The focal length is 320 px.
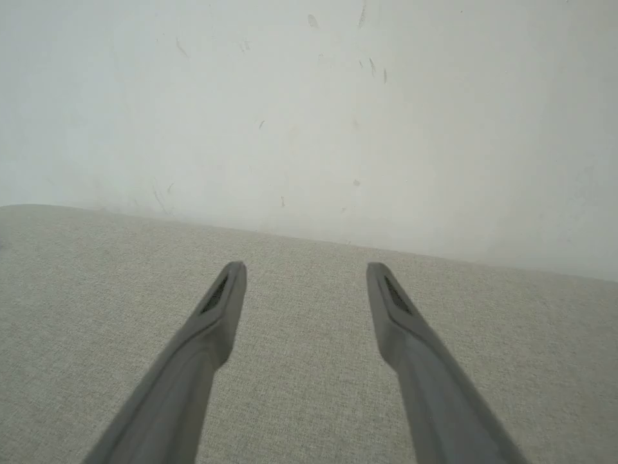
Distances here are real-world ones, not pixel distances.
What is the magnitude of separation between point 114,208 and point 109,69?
0.28m

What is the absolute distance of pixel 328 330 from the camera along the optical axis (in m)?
0.27

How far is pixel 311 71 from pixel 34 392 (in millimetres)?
435

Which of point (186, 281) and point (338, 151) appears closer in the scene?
point (186, 281)

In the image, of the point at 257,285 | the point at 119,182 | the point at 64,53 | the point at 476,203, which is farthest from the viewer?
the point at 119,182

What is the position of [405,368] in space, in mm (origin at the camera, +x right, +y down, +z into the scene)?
(22, 32, 74)

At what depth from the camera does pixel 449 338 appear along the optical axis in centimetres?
26.6

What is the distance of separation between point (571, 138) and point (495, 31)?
160 millimetres

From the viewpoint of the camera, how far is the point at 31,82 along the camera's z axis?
552mm

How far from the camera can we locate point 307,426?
200mm

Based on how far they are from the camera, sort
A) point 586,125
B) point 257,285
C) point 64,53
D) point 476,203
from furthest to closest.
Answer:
point 64,53 > point 476,203 > point 586,125 > point 257,285

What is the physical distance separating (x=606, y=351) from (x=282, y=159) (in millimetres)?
435

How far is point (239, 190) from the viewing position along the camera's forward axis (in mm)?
551

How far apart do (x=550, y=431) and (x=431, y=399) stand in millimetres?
216

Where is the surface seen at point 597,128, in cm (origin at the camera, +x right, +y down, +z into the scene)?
(34.2, -12.3, 36.8)

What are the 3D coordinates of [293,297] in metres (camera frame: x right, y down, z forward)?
(-0.016, 0.063, 0.305)

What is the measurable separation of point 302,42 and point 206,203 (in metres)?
0.32

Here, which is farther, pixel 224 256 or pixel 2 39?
pixel 2 39

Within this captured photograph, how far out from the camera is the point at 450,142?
42.1cm

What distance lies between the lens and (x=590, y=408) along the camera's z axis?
0.710 ft

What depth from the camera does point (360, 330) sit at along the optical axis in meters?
0.27

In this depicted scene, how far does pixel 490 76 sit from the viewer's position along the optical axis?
0.37 meters

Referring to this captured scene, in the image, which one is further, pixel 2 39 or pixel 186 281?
pixel 2 39
